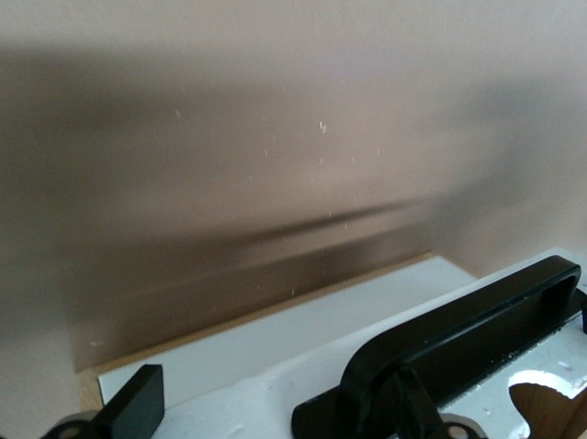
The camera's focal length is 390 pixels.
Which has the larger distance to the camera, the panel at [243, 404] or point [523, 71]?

point [523, 71]

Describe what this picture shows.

A close view of a white surface with black parts attached, including a long rounded bar, in front of a plain brownish-beige surface with soft shadows and small pale specks.

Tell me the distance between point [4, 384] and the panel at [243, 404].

6.9 in

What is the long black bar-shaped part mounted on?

A white surface

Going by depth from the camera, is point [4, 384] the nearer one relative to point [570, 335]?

no

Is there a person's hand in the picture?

No

